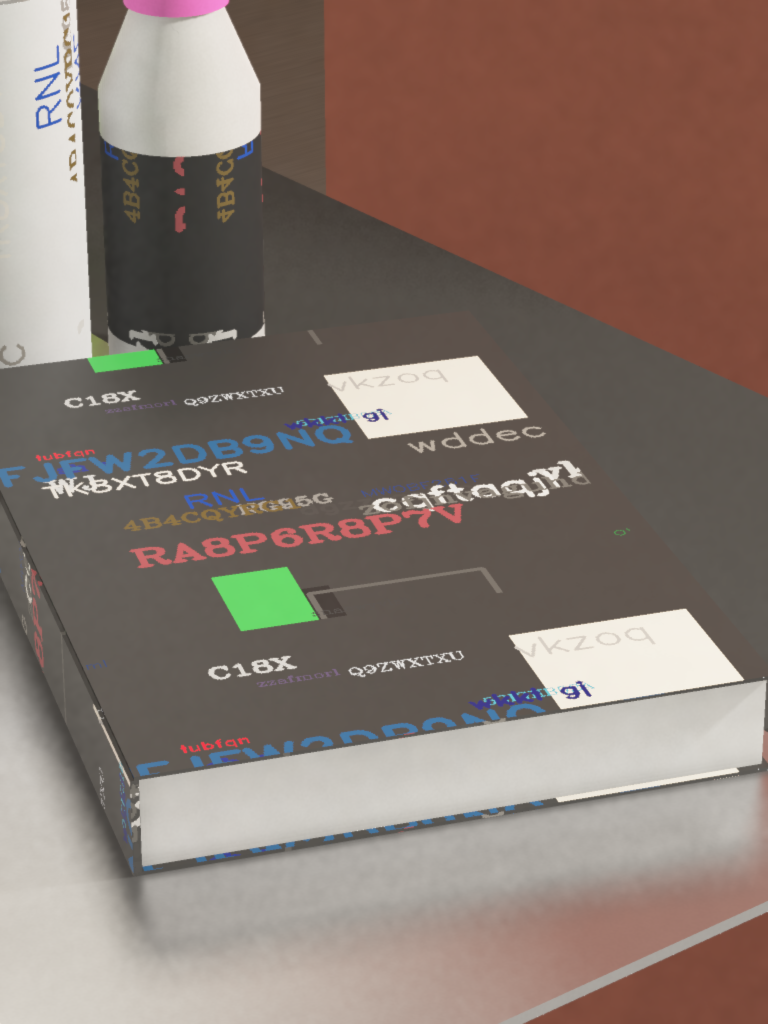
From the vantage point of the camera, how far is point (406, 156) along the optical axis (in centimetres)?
135.3

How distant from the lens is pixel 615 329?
1031mm

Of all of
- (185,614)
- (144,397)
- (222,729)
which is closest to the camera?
(222,729)

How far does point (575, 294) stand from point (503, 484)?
43.4cm

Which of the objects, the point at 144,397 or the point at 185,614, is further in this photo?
the point at 144,397

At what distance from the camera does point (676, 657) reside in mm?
785

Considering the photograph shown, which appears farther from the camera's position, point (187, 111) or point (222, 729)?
point (187, 111)

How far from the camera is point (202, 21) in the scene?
3.079 feet

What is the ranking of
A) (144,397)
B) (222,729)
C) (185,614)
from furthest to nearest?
1. (144,397)
2. (185,614)
3. (222,729)

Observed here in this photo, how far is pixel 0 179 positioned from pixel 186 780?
0.240 m

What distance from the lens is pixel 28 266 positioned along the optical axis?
0.933 metres

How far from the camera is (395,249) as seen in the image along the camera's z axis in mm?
1090

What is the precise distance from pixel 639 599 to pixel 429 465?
9.1 cm

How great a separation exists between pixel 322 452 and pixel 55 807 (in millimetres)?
152

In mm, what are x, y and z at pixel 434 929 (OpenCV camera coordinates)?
(11, 92, 729)

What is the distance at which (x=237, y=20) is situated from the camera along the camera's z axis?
151.26 inches

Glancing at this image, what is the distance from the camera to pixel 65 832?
765mm

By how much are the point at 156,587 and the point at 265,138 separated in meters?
2.707

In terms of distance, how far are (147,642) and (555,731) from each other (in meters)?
0.101

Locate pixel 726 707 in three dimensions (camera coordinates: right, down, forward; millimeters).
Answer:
(80, 46, 779)

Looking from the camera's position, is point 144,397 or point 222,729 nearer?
point 222,729

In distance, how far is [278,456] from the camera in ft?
2.897

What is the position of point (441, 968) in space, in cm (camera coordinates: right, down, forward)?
(1.2, 9.8, 71.6)
